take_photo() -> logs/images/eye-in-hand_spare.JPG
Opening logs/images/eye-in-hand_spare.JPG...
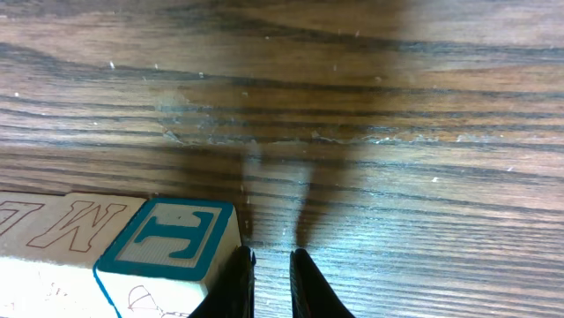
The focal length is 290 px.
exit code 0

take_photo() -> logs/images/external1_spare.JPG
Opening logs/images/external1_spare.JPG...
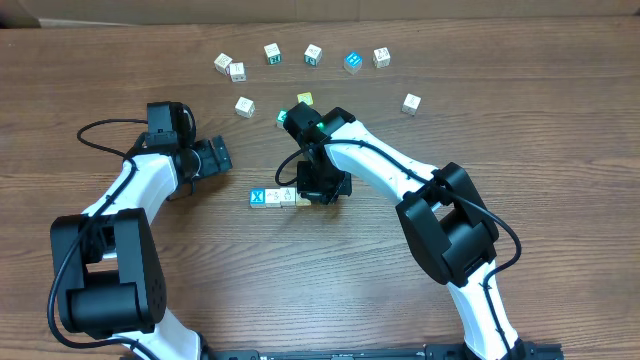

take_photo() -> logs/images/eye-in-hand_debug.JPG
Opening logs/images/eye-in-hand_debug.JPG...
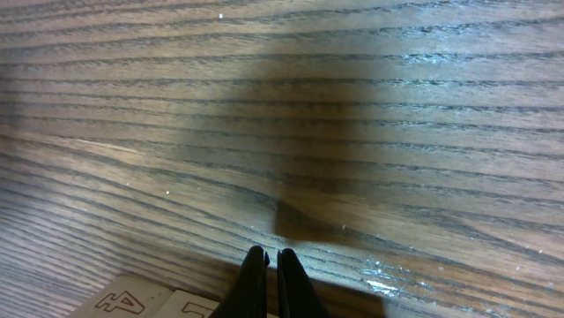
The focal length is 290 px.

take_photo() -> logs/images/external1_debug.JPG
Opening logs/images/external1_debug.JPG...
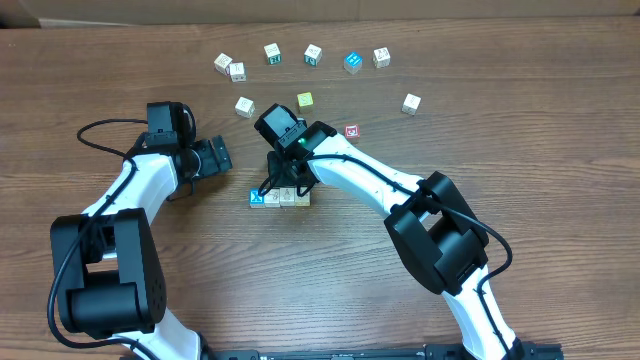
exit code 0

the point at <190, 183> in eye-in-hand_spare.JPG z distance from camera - 9.2 centimeters
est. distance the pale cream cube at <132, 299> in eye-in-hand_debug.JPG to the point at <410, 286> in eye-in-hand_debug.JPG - 11.0 centimeters
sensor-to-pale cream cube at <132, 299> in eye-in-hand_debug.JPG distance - 11.8 centimeters
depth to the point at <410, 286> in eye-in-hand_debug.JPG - 10.3 centimeters
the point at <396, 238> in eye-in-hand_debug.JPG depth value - 10.1 centimeters
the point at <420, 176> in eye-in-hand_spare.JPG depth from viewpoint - 7.8 centimeters
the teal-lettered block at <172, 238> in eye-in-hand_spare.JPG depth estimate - 8.1 centimeters
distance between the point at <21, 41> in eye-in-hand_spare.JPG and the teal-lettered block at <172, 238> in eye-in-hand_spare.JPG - 6.6 centimeters
